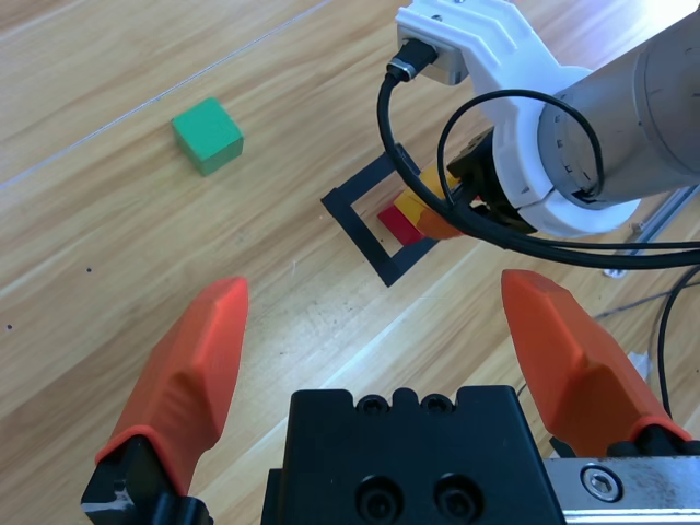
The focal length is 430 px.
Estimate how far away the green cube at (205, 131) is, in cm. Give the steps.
Real size ≈ 4.8 cm
Edge pixels: (191, 109), (225, 162)
Apparent size = √((225 - 191)² + (162 - 109)²) = 63 px
Depth = focal length · real size / apparent size = 430 · 4.8 / 63 = 32.8 cm
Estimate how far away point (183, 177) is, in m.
0.37
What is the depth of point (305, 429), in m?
0.07
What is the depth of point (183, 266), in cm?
35.8
